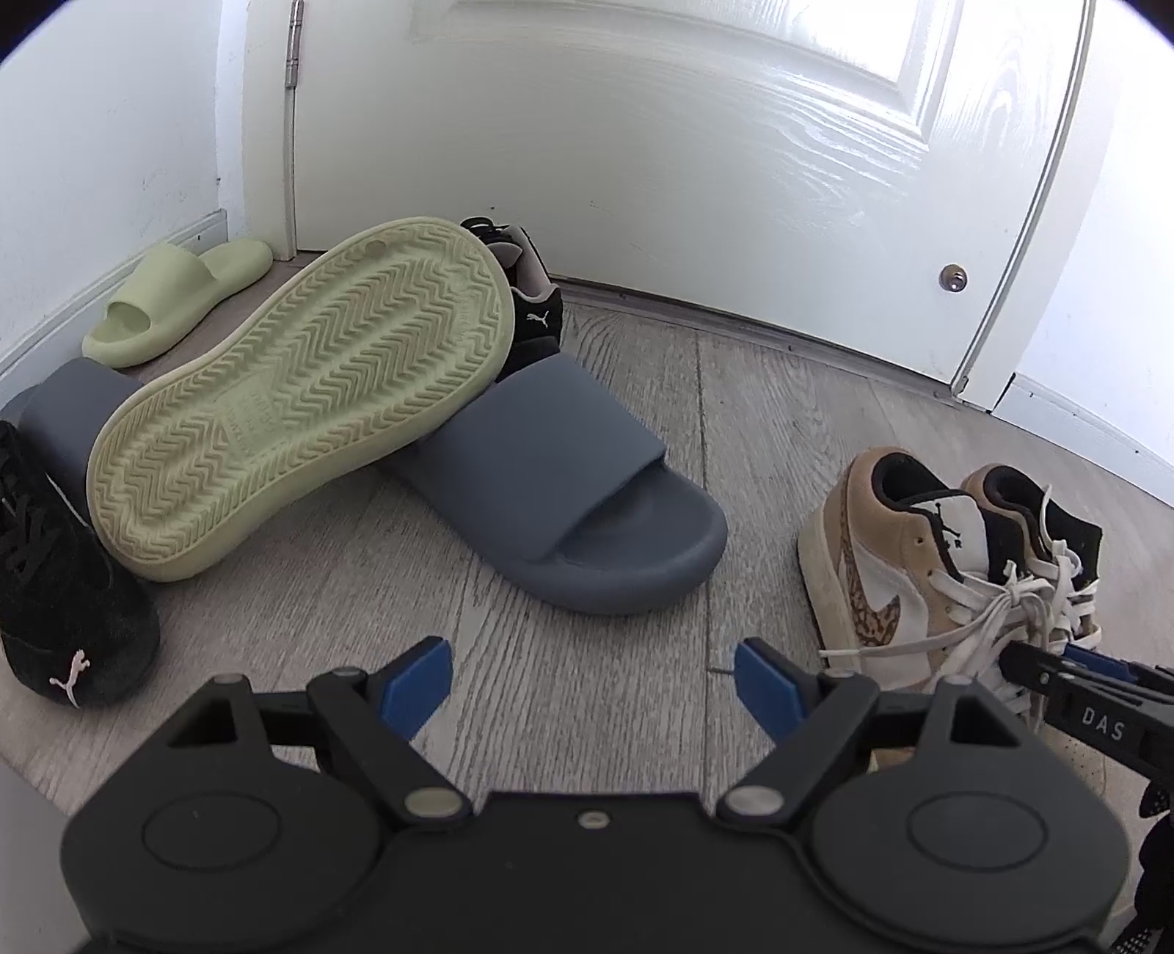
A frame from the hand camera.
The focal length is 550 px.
<question>The grey slide located at (548, 478) needs to end up where the black sneaker located at (536, 296) is; how far left/right, up/down and forward/back should it go by the camera's axes?</question>
<answer>Left: 2 centimetres, up: 14 centimetres, forward: 13 centimetres</answer>
<question>The pale green slide located at (393, 329) is staying where it is; to get the black sneaker there, must it go farther from the camera or closer to it?</question>
<answer>Closer</answer>
<question>Do you think the grey slide located at (548, 478) is too wide for the gripper fingers if they open to 8 centimetres? (yes/no)</question>
<answer>Yes</answer>
<question>For reaching the grey slide located at (548, 478), does the pale green slide located at (393, 329) go up or down in the picture?</question>
<answer>Down</answer>
<question>Which direction must the pale green slide located at (393, 329) be moved, horizontally, to be centred in the photograph?</question>
<answer>Right</answer>
